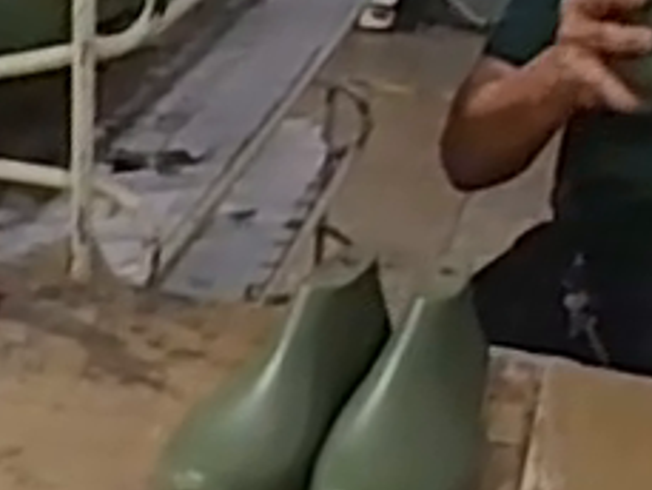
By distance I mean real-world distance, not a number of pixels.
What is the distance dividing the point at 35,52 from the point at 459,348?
405mm

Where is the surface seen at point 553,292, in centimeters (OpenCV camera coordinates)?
(22.2, 4.7, 170.1)

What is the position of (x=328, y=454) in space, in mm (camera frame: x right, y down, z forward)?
(2, 131, 1074)

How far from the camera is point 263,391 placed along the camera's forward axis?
1095mm

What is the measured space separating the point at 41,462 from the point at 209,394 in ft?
0.481

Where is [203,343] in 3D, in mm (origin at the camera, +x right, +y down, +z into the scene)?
(-90, 72, 1264)

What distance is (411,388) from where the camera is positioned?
1119mm

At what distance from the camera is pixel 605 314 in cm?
168.3

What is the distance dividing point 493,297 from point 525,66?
0.961 ft

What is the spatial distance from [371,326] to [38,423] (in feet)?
0.762

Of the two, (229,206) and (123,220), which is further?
(229,206)

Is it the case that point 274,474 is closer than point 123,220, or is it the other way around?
point 274,474

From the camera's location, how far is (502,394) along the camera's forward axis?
1.230m

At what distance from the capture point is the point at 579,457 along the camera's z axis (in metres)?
1.146

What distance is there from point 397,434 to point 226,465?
0.390 feet

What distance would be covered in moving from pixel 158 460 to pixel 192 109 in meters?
0.813

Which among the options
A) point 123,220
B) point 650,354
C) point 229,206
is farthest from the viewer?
point 229,206

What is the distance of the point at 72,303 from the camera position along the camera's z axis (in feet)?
4.232

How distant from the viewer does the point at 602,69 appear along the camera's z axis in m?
1.365

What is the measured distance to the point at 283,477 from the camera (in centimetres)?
105.2

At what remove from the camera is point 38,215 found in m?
1.641

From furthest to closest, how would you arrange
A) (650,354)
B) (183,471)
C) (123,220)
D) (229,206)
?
(229,206), (650,354), (123,220), (183,471)
